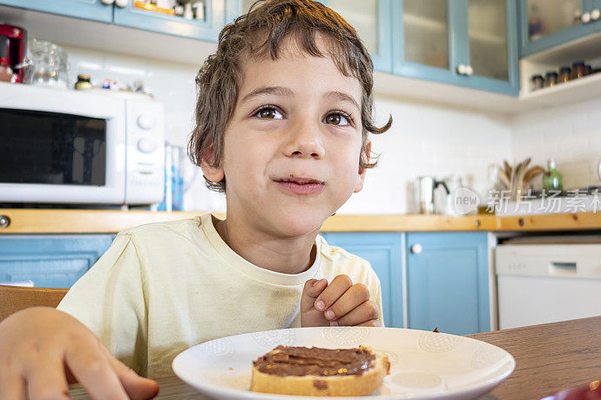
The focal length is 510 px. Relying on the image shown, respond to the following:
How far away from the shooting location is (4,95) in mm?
1583

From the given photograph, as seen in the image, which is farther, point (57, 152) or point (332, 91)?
point (57, 152)

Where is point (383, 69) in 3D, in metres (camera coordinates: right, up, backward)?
(0.41, 0.65, -2.51)

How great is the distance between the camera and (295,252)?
87cm

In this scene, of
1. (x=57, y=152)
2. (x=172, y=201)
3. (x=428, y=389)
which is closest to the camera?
(x=428, y=389)

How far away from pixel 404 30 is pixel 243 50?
1.99 metres

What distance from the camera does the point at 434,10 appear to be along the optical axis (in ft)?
9.17

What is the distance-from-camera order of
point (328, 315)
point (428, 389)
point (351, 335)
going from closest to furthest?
1. point (428, 389)
2. point (351, 335)
3. point (328, 315)

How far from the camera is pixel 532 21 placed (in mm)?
2987

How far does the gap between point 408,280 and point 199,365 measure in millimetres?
1988

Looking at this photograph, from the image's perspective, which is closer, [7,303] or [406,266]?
[7,303]

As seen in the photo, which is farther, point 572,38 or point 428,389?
point 572,38

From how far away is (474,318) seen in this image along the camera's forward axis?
2506 mm

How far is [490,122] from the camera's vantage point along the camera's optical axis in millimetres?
3414

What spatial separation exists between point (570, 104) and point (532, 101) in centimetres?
24

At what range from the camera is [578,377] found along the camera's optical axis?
1.39ft

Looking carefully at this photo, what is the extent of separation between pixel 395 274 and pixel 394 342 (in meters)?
1.77

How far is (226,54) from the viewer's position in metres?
0.94

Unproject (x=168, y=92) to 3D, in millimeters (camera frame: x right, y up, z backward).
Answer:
(-619, 502, -2374)

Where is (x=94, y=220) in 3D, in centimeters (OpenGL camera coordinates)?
(-64, -7, -157)

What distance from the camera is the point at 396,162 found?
9.88ft

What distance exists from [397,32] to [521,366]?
7.82 feet

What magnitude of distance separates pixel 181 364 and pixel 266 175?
43 centimetres
